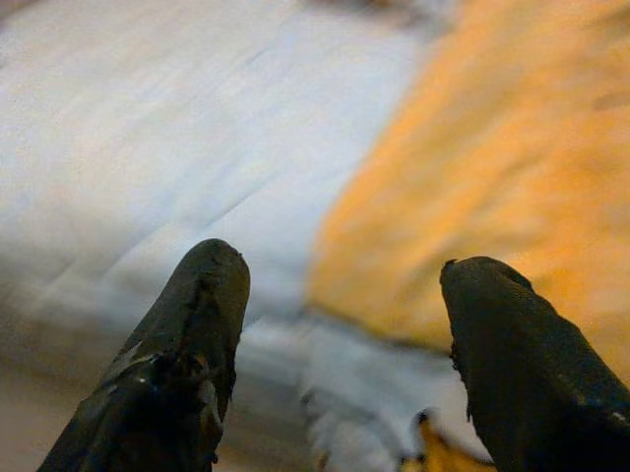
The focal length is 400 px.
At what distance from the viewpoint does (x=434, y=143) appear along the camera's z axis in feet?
0.85

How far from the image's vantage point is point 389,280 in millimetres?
244

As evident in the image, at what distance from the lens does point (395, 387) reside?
26.9cm

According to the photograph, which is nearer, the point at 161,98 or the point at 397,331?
the point at 397,331

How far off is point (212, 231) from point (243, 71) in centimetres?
21.9

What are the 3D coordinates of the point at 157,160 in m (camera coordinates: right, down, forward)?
(-0.146, -0.068, 0.371)

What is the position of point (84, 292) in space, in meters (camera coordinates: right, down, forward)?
(-0.218, 0.056, 0.379)

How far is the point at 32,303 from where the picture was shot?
0.42m

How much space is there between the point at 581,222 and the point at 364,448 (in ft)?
0.68

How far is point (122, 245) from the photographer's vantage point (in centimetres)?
34.9

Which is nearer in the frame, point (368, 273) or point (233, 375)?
point (233, 375)

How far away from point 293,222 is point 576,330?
0.762ft

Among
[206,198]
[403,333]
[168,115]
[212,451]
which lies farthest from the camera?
[168,115]

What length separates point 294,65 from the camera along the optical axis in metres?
0.42

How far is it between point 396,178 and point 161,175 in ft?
0.71

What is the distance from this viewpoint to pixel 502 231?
214 millimetres

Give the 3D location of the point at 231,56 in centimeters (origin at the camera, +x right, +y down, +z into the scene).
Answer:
(-9.9, -21.3, 47.8)

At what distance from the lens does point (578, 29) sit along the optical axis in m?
0.26

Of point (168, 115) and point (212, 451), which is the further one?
point (168, 115)

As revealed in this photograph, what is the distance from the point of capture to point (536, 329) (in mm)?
68

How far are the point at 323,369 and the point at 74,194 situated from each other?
0.29 meters

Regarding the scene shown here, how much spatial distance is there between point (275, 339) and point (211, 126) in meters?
0.21

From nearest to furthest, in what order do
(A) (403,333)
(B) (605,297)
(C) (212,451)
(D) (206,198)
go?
(C) (212,451), (B) (605,297), (A) (403,333), (D) (206,198)
